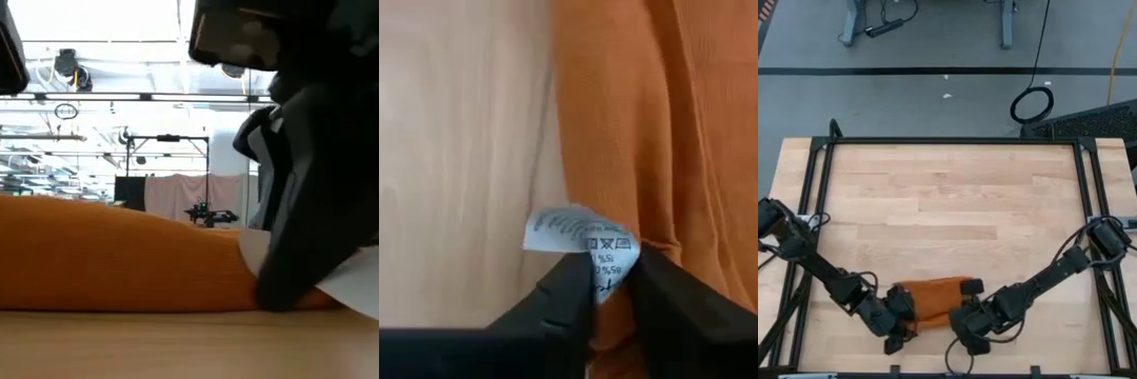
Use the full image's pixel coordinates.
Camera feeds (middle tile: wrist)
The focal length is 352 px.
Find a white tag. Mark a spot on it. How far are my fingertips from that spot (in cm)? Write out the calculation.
Where the fingertips would meet: at (614, 254), depth ~ 10.9 cm
White tag: at (605, 274), depth ~ 8.9 cm
Forward = object depth - fingertip depth = 8.9 - 10.9 = -2.0 cm
Right of the fingertips ~ -0.4 cm
Down from the fingertips ~ 0.2 cm
Distance = sqrt(forward**2 + right**2 + down**2) = sqrt((-2.0)**2 + (-0.4)**2 + 0.2**2) = 2.0 cm
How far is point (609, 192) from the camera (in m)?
0.09
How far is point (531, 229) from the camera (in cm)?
9.4
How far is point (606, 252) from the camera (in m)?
0.09
